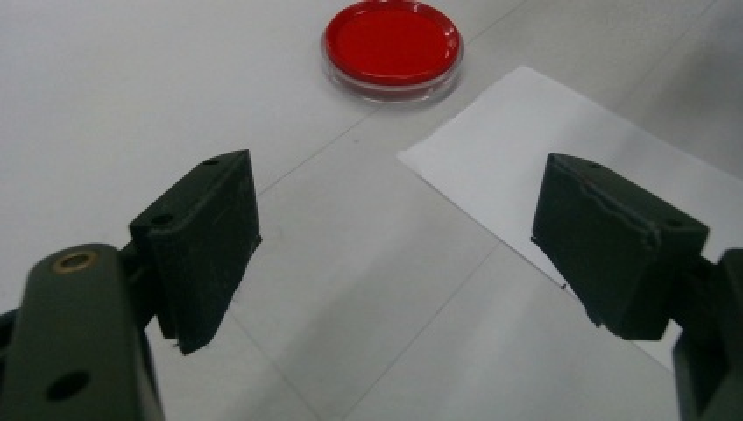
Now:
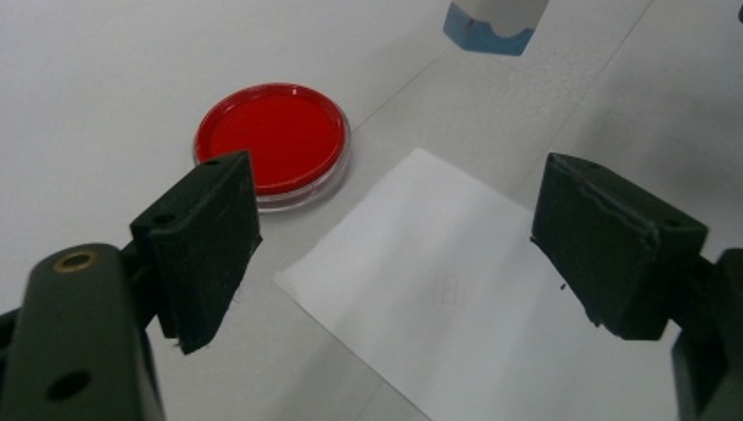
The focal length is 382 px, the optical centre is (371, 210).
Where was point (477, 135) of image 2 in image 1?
[578, 59]
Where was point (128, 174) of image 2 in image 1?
[262, 66]
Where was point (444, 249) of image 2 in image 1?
[549, 147]
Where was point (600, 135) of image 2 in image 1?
[702, 68]
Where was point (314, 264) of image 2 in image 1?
[432, 147]
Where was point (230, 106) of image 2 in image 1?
[354, 13]
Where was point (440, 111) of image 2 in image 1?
[543, 37]
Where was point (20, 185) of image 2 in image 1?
[172, 67]
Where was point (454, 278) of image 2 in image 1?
hidden
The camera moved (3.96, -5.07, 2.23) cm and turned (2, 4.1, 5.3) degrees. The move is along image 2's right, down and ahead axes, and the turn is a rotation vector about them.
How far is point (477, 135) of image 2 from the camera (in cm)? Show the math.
Same point in image 1: (578, 59)
Lens distortion: small
Without the rotation = (578, 59) rotated by (-2, -4.1, -5.3) degrees = (528, 63)
Parallax in y = 63 − 135 = -72 px
Pixels from centre = 63 − 210 = -147 px
Depth = (focal length × move down − pixels from centre × move ahead) ÷ parallax = (382 × (-5.07) − (-147) × 2.23) ÷ (-72) = (-1936.74 − (-327.81)) ÷ (-72) = -1608.93 ÷ (-72) = 22.3 cm
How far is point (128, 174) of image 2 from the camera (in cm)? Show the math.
Same point in image 1: (262, 66)
Lens distortion: small
Without the rotation = (262, 66) rotated by (-2, -4.1, -5.3) degrees = (221, 90)
Parallax in x = 221 − 128 = 93 px
Pixels from centre = 221 − 371 = -150 px
Depth = (focal length × move right − pixels from centre × move ahead) ÷ parallax = (382 × 3.96 − (-150) × 2.23) ÷ 93 = (1512.72 − (-334.5)) ÷ 93 = 1847.22 ÷ 93 = 19.9 cm
